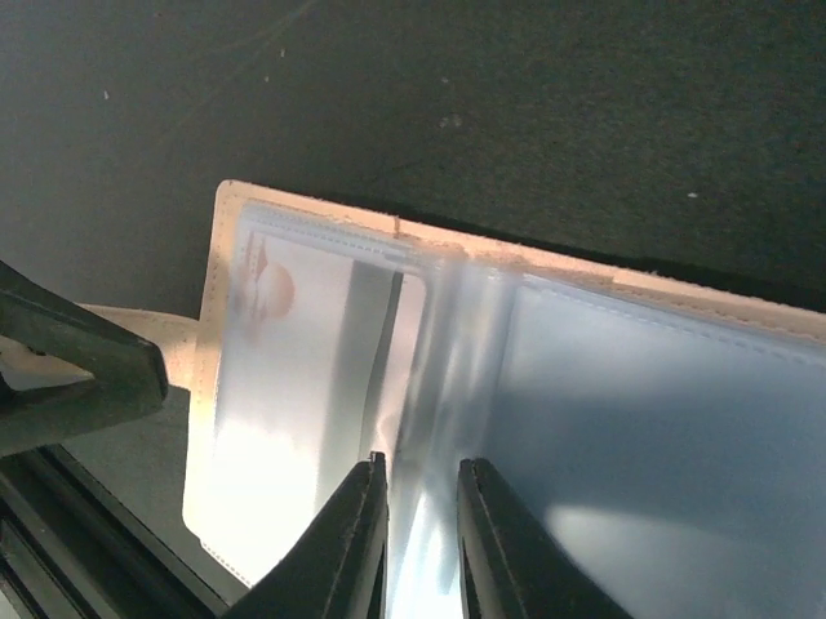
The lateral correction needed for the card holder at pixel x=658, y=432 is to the right.
